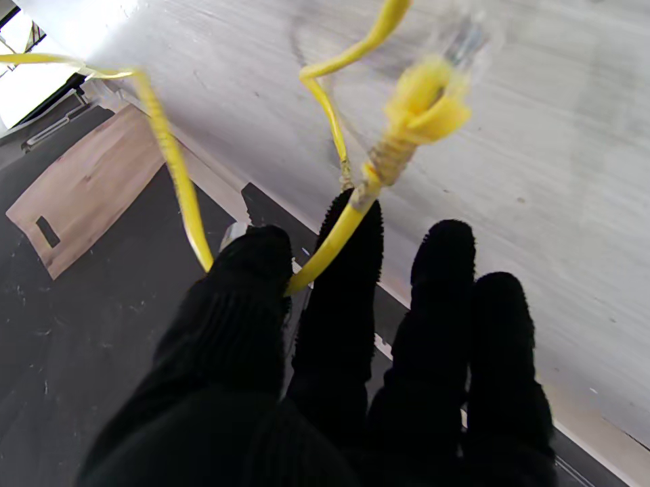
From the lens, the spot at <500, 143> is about 0.145 metres away.
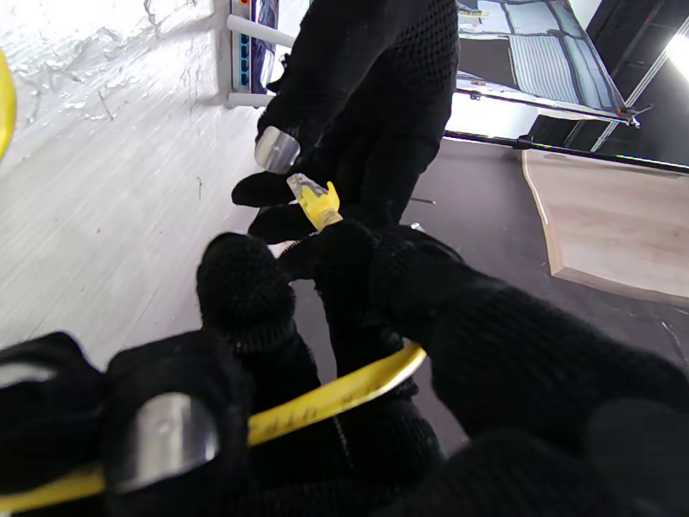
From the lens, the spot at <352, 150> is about 0.199 metres away.
